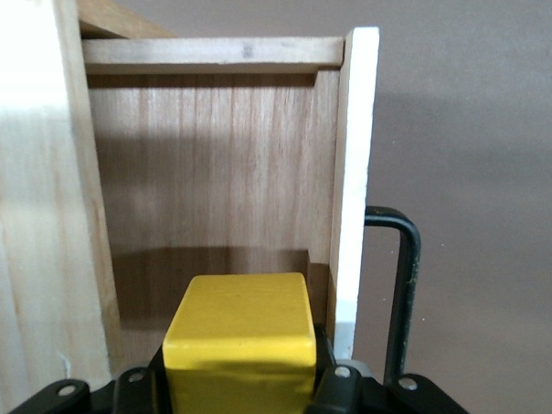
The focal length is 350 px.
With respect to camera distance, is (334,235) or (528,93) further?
(528,93)

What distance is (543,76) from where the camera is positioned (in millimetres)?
286

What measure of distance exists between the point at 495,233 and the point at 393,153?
4.79 inches

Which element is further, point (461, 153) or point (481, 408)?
point (481, 408)

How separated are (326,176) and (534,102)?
0.235 m

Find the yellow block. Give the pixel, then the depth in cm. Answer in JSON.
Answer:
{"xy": [240, 353], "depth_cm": 11.5}

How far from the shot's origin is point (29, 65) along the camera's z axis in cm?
11.2

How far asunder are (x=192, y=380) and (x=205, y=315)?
22 mm

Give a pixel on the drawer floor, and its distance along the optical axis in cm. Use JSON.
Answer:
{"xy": [210, 192], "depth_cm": 19.2}

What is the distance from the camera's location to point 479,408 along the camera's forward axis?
1.220ft

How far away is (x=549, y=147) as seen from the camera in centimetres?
29.9

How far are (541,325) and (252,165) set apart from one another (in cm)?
34.0

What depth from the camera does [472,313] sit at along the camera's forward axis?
345 mm

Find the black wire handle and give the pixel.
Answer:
(399, 282)

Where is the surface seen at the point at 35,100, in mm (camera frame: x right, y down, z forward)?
(-79, -35, 115)

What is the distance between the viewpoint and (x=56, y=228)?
125mm

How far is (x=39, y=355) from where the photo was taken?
14.0cm

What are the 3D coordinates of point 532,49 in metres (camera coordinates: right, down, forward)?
(0.203, -0.125, 0.282)

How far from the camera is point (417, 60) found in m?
0.291

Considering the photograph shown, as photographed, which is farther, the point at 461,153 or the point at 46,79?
the point at 461,153
